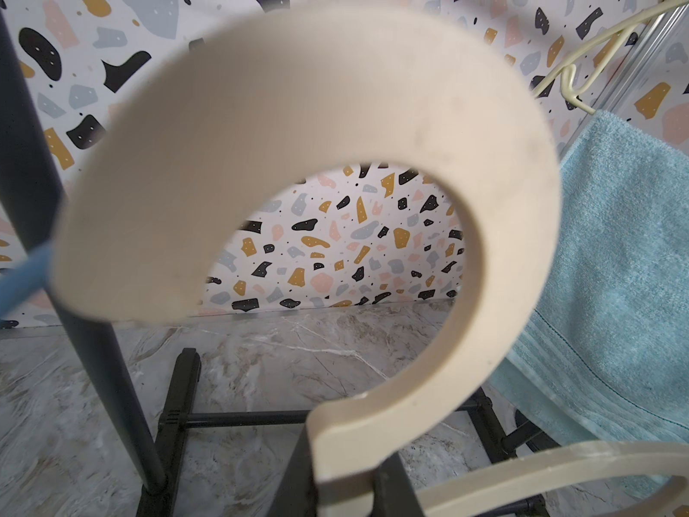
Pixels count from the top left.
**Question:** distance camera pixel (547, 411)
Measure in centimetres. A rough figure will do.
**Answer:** The camera is 36 centimetres from pixel (547, 411).

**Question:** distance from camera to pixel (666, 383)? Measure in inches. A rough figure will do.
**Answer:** Maybe 10 inches.

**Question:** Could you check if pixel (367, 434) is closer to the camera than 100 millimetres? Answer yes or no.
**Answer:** yes

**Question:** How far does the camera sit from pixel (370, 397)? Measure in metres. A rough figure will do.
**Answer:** It's roughly 0.07 metres from the lens.

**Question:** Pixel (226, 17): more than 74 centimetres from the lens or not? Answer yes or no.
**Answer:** no

